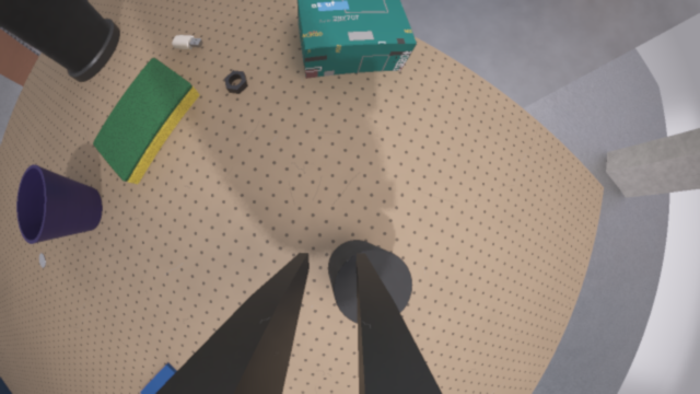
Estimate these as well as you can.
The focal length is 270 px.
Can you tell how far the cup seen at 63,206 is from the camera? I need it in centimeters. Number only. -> 12.8
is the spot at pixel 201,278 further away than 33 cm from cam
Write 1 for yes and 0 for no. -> 0
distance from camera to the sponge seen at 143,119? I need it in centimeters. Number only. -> 17.9
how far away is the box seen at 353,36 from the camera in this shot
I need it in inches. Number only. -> 7.3
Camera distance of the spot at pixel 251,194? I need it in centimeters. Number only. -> 21.2
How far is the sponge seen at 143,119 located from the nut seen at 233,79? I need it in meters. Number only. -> 0.092
